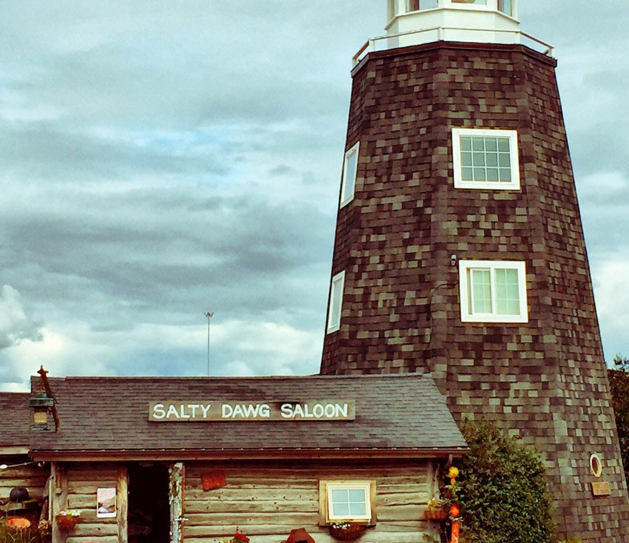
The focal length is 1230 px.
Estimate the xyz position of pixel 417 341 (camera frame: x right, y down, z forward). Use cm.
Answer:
(249, 169, 2985)

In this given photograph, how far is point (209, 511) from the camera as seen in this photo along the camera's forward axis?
25.4 metres

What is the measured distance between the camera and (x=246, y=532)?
83.3 feet

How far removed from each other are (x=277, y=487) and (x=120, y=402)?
403 cm

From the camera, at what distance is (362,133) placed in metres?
32.3

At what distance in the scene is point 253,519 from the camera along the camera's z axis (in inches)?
1003

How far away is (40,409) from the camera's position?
2441 centimetres

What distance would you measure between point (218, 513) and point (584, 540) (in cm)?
910

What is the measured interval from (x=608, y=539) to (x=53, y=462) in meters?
13.5

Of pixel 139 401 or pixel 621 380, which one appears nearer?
pixel 139 401

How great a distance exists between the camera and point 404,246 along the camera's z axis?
3062 centimetres

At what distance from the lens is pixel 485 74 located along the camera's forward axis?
31440 millimetres

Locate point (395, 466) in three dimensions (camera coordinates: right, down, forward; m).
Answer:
(1.72, 4.12, 26.14)

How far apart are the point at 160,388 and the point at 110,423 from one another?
2018 millimetres

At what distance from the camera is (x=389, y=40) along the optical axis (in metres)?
32.8

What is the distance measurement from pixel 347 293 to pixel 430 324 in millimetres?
2581

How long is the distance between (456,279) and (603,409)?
5125 mm

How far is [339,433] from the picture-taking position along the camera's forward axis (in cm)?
2629

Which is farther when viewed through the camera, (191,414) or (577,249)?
(577,249)

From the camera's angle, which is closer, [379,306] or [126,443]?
[126,443]

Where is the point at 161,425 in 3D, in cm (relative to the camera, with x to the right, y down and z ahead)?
(-322, 324, 2607)
